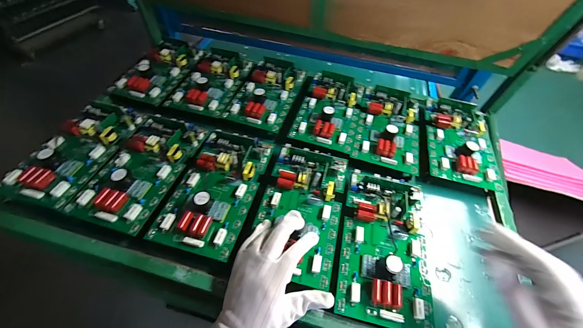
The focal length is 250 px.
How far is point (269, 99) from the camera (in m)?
0.538
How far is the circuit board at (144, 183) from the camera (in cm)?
42.6
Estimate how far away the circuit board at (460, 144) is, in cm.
49.8
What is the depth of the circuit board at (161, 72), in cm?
58.6
